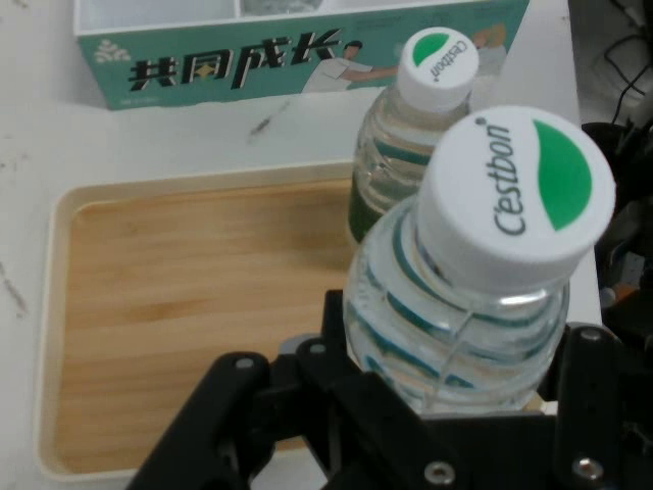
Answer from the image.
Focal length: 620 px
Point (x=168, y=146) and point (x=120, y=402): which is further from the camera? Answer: Point (x=168, y=146).
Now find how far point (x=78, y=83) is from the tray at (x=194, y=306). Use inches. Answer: 8.1 inches.
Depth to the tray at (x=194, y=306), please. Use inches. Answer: 15.7 inches.
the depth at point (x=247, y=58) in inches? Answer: 16.9 inches.
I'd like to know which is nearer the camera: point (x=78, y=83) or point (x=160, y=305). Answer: Point (x=160, y=305).
